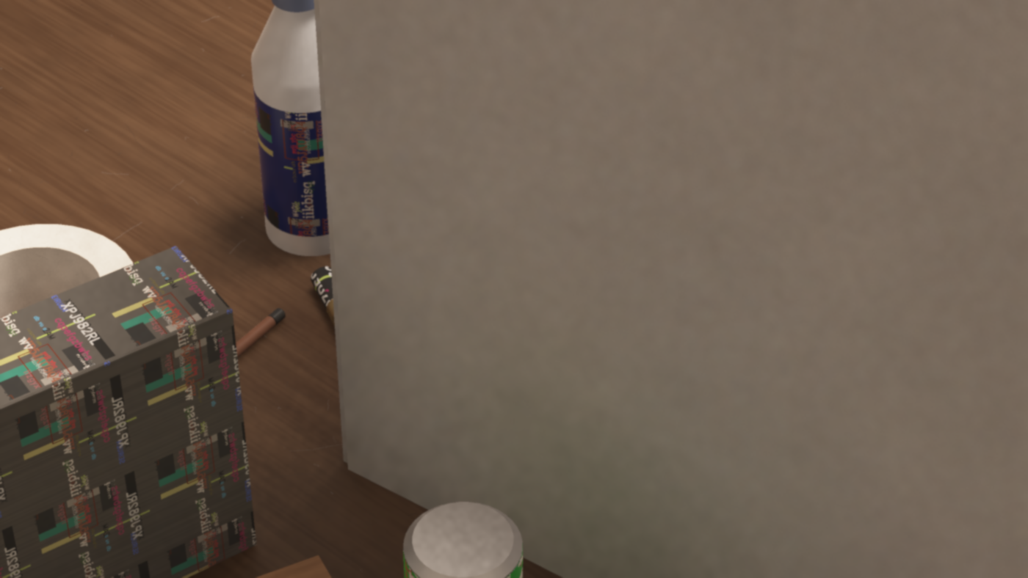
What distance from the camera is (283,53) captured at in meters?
1.319

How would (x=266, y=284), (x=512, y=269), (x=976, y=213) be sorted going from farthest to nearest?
(x=266, y=284) → (x=512, y=269) → (x=976, y=213)

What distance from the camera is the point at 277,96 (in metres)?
1.330

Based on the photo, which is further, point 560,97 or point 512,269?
point 512,269

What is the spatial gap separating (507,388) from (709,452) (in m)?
0.114

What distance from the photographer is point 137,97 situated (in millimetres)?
1521

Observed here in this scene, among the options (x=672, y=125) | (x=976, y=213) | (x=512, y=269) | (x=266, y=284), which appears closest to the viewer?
(x=976, y=213)

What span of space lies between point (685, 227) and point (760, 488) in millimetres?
142

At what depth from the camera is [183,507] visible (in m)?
1.183

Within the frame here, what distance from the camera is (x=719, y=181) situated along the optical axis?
0.993 meters

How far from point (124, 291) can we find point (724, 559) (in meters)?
0.312

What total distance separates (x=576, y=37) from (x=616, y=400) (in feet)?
0.650

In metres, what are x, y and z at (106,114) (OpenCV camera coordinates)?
(-0.258, -0.111, 1.508)

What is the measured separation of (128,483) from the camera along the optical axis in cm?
115.0

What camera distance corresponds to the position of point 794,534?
1093 millimetres

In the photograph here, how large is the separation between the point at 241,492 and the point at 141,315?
0.128 meters

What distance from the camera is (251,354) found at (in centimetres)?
134.1

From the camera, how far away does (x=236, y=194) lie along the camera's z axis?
1.447m

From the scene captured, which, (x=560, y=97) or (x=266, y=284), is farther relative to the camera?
(x=266, y=284)

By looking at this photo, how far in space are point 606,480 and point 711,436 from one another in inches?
3.20

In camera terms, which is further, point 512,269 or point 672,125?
point 512,269

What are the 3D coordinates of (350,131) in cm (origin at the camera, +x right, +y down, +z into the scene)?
(-7.6, -7.4, 111.3)

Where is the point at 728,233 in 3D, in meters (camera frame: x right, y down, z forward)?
(0.090, -0.023, 1.007)
